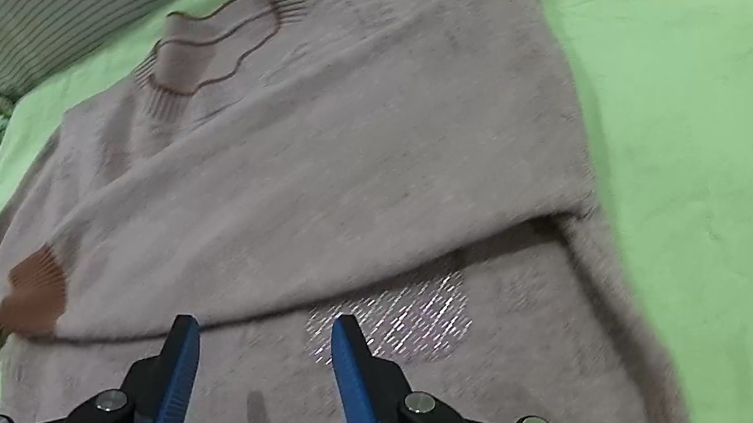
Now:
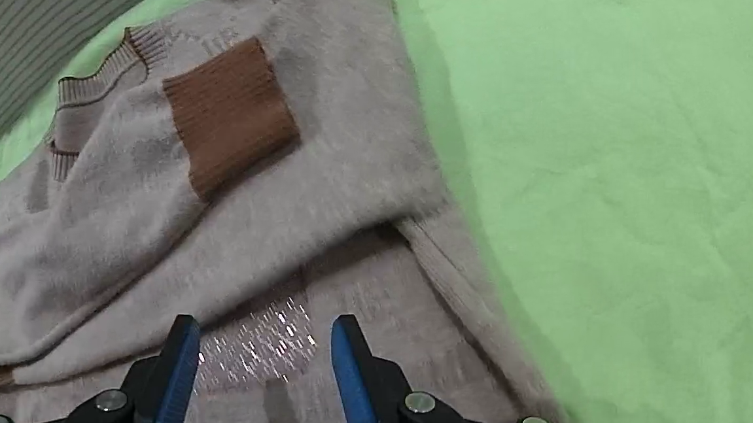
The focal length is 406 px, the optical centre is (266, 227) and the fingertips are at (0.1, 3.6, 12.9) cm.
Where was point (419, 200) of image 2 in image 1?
[586, 202]
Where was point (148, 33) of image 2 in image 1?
out of view
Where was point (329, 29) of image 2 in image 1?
[498, 30]
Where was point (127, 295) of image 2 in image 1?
[245, 255]
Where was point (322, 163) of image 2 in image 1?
[494, 152]
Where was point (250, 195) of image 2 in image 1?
[410, 171]
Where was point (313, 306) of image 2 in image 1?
[468, 288]
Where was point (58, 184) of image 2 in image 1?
[153, 122]
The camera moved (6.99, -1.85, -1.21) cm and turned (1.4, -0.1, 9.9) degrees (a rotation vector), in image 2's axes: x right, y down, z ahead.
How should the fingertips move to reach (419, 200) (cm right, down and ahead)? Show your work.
In image 1: (586, 202)
Lens distortion: too large to triangulate
Depth ~ 14.8 cm
Right of the camera ~ 5.8 cm
Down from the camera ~ -1.0 cm
Offset = (right, down, depth) - fingertips = (5.8, -1.0, 14.8) - (0.1, 3.6, 12.9) = (5.7, -4.6, 1.9) cm
Would the fingertips close on that exact spot? no
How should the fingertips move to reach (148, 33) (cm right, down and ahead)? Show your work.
In image 1: out of view, so can't triangulate
Depth ~ 25.6 cm
Right of the camera ~ -8.4 cm
Down from the camera ~ -13.9 cm
Offset = (right, down, depth) - fingertips = (-8.4, -13.9, 25.6) - (0.1, 3.6, 12.9) = (-8.5, -17.5, 12.7) cm
Would the fingertips close on that exact spot? no
